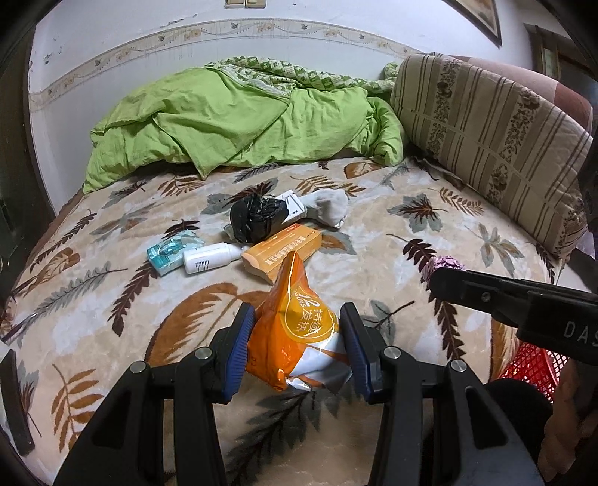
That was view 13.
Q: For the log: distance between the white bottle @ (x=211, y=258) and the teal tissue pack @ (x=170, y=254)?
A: Around 2.4 inches, point to point.
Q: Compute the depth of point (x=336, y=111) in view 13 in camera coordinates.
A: It's about 24.1 inches away.
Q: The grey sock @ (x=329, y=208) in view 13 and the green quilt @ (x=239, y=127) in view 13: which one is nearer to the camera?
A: It looks like the grey sock is nearer.
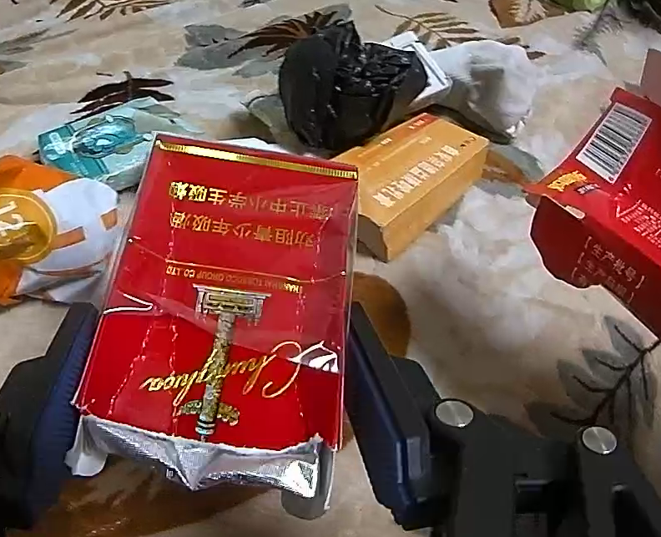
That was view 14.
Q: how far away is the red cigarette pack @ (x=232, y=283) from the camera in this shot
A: Somewhere near 4.2 inches.
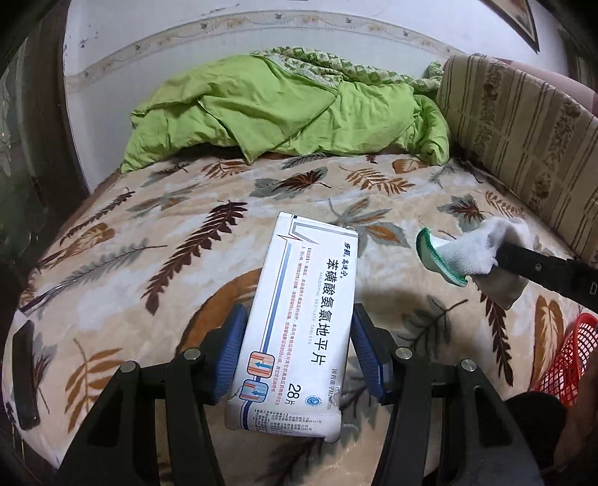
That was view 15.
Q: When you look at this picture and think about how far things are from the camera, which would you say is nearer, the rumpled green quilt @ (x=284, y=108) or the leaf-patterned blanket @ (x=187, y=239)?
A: the leaf-patterned blanket
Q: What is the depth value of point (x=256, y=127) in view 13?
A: It's 21.9 inches away.
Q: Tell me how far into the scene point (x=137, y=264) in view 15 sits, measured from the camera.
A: That's 10.0 inches.
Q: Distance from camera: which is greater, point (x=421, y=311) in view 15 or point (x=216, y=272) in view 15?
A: Point (x=216, y=272) in view 15 is farther.
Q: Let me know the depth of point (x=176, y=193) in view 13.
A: Depth: 17.7 inches.
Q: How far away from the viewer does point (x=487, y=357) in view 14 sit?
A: It's roughly 7.9 inches from the lens.
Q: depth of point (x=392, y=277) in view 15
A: Depth: 9.4 inches.
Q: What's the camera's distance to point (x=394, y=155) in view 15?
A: About 24.9 inches.
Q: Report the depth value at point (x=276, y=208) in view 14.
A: It's 4.7 inches away.
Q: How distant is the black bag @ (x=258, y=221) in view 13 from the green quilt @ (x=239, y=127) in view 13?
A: Somewhere around 15.5 inches.
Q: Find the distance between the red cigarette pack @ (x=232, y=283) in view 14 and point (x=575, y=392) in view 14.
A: Roughly 6.2 inches.
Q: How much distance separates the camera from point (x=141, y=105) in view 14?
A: Point (x=141, y=105) in view 14 sits about 10.5 inches away.
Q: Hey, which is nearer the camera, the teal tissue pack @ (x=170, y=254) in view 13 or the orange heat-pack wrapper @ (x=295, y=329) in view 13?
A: It's the orange heat-pack wrapper.
